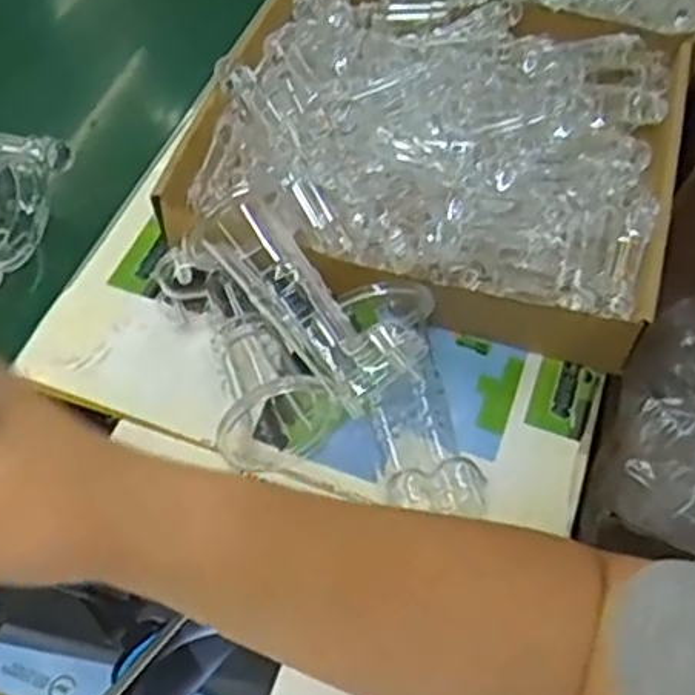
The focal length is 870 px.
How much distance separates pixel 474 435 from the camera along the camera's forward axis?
0.503 meters

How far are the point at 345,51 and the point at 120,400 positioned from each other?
0.282 m

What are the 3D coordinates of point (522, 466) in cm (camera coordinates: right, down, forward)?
(9.8, 6.7, 50.1)

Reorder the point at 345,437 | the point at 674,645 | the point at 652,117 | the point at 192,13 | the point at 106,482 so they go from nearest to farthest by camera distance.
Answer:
1. the point at 106,482
2. the point at 674,645
3. the point at 345,437
4. the point at 652,117
5. the point at 192,13

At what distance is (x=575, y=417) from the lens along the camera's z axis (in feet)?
1.703

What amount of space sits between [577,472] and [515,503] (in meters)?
0.039

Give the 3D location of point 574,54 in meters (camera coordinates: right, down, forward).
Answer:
(0.164, -0.212, 0.628)

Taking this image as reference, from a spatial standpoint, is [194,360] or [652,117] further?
[652,117]

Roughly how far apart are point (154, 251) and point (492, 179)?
22.7 cm

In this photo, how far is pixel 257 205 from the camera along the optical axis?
473 millimetres

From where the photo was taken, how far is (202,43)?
1.288m

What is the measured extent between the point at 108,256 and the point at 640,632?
15.50 inches

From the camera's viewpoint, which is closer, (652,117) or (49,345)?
(49,345)

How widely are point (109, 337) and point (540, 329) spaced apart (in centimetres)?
26.2

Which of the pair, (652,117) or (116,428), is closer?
(116,428)

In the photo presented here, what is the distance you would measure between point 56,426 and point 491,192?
33.4 cm

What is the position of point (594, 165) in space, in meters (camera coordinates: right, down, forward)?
(0.152, -0.113, 0.538)

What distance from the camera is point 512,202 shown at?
52.0cm

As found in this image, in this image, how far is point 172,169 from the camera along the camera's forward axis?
0.544 m

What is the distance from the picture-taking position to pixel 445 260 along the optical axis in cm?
51.6

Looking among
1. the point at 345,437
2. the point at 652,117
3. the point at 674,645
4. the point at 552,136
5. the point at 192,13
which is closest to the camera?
the point at 674,645

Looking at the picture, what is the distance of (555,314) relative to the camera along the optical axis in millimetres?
499

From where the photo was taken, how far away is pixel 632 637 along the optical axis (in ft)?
1.093
